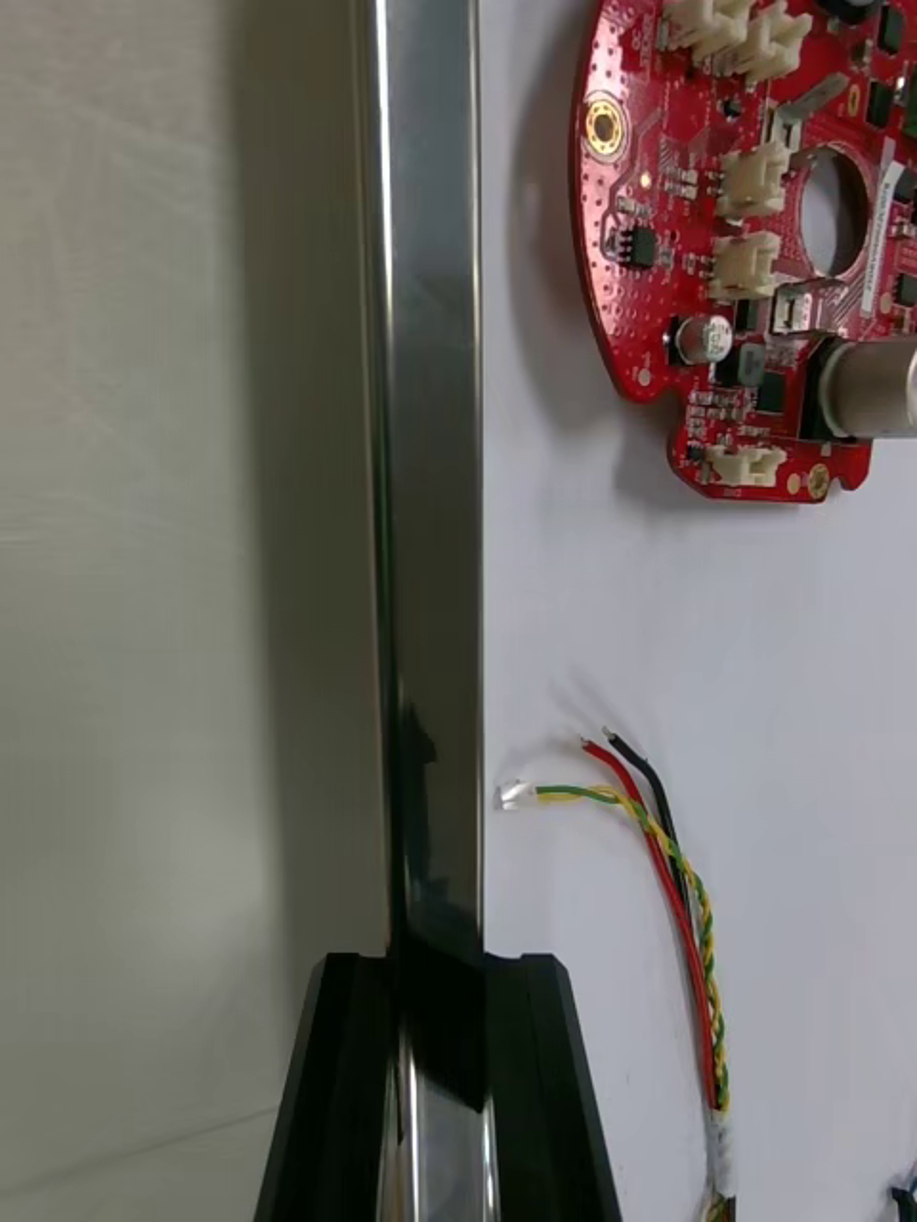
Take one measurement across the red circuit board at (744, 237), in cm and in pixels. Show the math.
True size ≈ 7.0 cm
Endpoints: (744, 77), (744, 499)
Apparent size = 499 − 77 = 422 px
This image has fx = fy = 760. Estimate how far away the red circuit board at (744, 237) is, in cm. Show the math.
Distance = focal length × true size / apparent size = 760 × 7.0 / 422 = 12.6 cm
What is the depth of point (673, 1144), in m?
0.178
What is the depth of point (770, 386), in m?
0.139
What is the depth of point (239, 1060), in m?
0.124
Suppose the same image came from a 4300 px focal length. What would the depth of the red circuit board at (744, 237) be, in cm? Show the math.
Distance = focal length × true size / apparent size = 4300 × 7.0 / 422 = 71.3 cm
